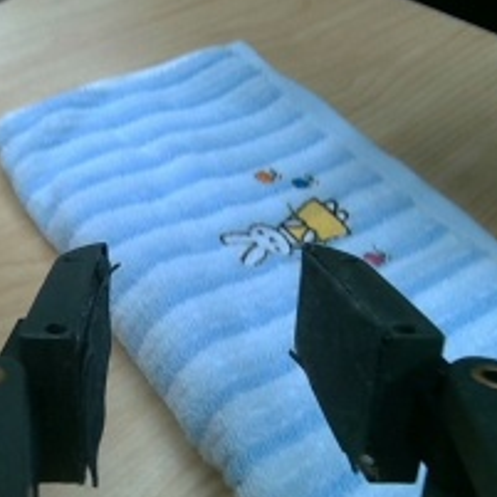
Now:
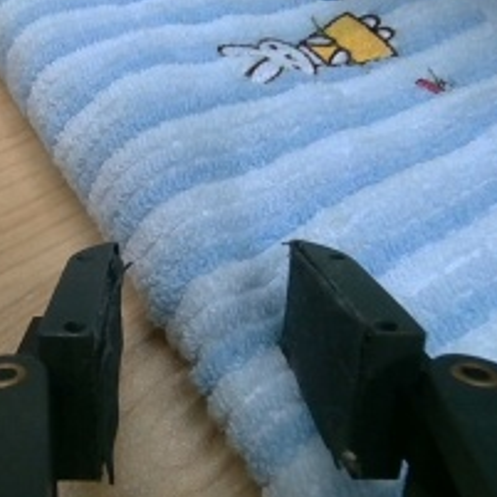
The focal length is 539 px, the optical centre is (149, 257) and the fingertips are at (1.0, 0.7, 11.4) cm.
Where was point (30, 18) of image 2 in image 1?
[86, 216]
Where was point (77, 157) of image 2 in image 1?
[128, 324]
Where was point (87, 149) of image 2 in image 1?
[135, 319]
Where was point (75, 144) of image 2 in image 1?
[126, 315]
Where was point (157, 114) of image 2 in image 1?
[182, 294]
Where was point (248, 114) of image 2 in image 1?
[245, 290]
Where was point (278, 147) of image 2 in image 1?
[268, 313]
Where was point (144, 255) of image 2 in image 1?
[181, 399]
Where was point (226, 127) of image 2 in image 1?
[230, 299]
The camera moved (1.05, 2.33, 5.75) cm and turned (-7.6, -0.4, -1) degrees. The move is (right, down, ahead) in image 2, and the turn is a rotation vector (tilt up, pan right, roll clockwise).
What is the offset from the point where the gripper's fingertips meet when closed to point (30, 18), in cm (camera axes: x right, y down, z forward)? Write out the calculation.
Match in image 1: (86, 216)
Lens distortion: small
With the camera's turn undone = (86, 216) rotated by (7.6, 0.4, 1) degrees = (90, 142)
Shift in y = 142 - 18 = 124 px
Pixels from centre = 142 - 257 = -115 px
Depth = (focal length * move down - pixels from centre * move ahead) / shift = (539 * 2.33 - (-115) * 5.75) / 124 = (1255.87 - (-661.25)) / 124 = 1917.12 / 124 = 15.5 cm
Right of the camera = (x - centre x) * depth / focal length = (30 - 149) * 15.5 / 539 = -3.4 cm
Down from the camera = (y - centre y) * depth / focal length = (18 - 257) * 15.5 / 539 = -6.9 cm
From the fingertips = (right, down, depth) - fingertips = (-3.4, -6.9, 15.5) - (1.0, 0.7, 11.4) = (-4.4, -7.6, 4.1) cm
Between the fingers? no
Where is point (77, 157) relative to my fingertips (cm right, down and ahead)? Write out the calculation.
Match in image 1: (128, 324)
Lens distortion: small
With the camera's turn undone = (128, 324) rotated by (7.6, 0.4, 1) degrees = (131, 252)
Shift in y = 252 - 157 = 95 px
Pixels from centre = 252 - 257 = -5 px
Depth = (focal length * move down - pixels from centre * move ahead) / shift = (539 * 2.33 - (-5) * 5.75) / 95 = (1255.87 - (-28.75)) / 95 = 1284.62 / 95 = 13.5 cm
Right of the camera = (x - centre x) * depth / focal length = (77 - 149) * 13.5 / 539 = -1.8 cm
Down from the camera = (y - centre y) * depth / focal length = (157 - 257) * 13.5 / 539 = -2.5 cm
From the fingertips = (right, down, depth) - fingertips = (-1.8, -2.5, 13.5) - (1.0, 0.7, 11.4) = (-2.8, -3.2, 2.1) cm
Between the fingers? no
